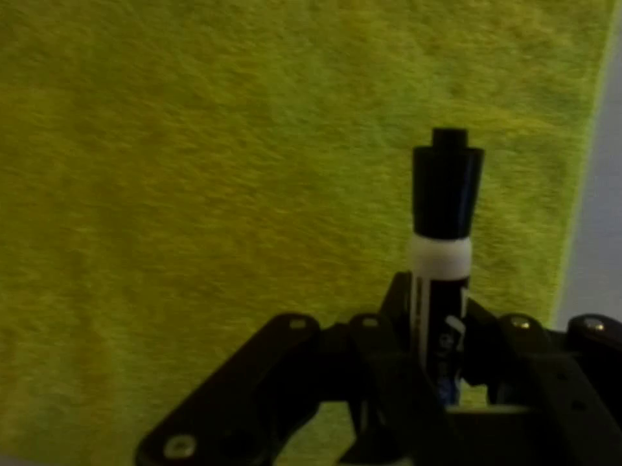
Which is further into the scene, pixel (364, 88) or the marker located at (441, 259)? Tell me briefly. It's pixel (364, 88).
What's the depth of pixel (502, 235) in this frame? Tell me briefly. The depth is 17.2 cm.
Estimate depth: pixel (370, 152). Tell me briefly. Close to 17.0 cm.
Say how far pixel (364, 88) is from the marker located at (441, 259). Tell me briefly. Somewhere around 7.6 cm.
